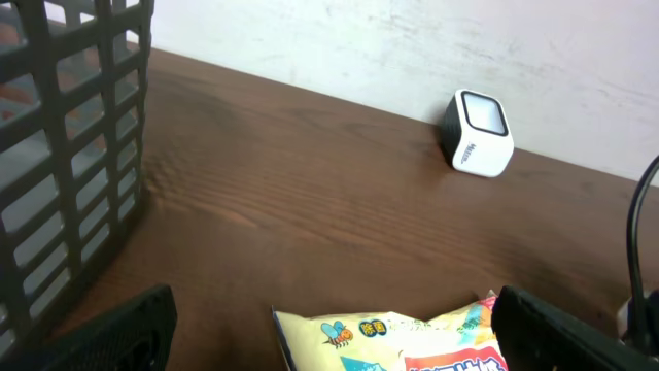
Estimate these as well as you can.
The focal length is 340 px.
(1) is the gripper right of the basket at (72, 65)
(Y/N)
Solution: Y
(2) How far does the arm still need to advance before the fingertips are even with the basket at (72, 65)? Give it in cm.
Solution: 7.9
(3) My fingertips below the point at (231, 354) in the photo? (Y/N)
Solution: N
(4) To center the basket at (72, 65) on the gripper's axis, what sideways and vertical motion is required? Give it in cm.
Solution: 11.1 left, 5.6 up
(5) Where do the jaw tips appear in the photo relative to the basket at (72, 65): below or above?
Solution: below
